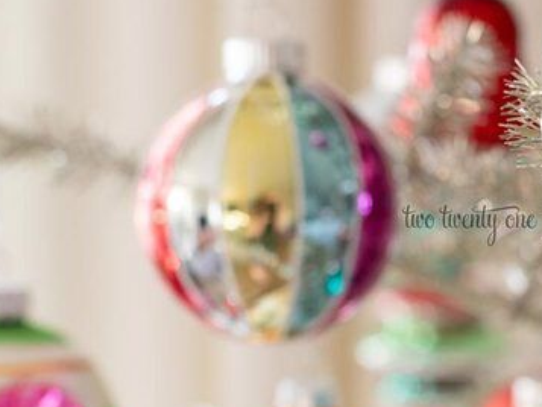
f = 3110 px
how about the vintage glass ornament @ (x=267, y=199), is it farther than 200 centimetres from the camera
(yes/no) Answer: No
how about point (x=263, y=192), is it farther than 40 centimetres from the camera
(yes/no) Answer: Yes
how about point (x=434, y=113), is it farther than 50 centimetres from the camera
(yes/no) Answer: Yes
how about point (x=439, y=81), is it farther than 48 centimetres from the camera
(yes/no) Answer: Yes
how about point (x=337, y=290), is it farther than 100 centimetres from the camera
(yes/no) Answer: No
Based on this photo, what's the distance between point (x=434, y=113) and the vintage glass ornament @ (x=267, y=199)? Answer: 4.3 inches
